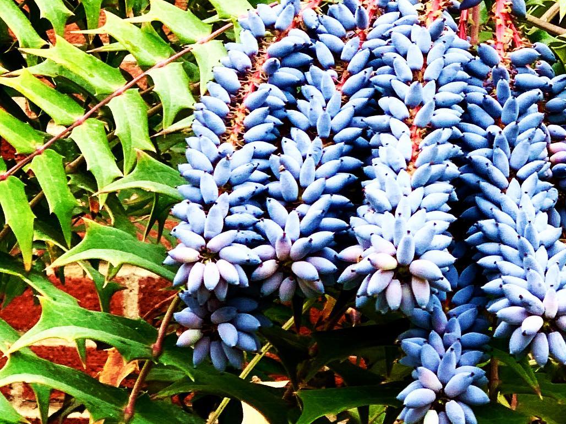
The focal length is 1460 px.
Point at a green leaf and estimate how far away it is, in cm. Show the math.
Pixel: (88, 329)
Edges: (36, 323), (171, 357)
Apparent span = sqrt((171 - 36)^2 + (357 - 323)^2) = 139 px
Actual span ≈ 7.4 cm
Distance = focal length * actual span / apparent span = 1460 * 7.4 / 139 = 77.7 cm
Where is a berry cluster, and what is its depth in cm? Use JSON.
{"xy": [388, 176], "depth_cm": 66.6}
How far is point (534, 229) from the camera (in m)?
0.68
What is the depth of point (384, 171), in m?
0.67
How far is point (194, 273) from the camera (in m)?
0.67
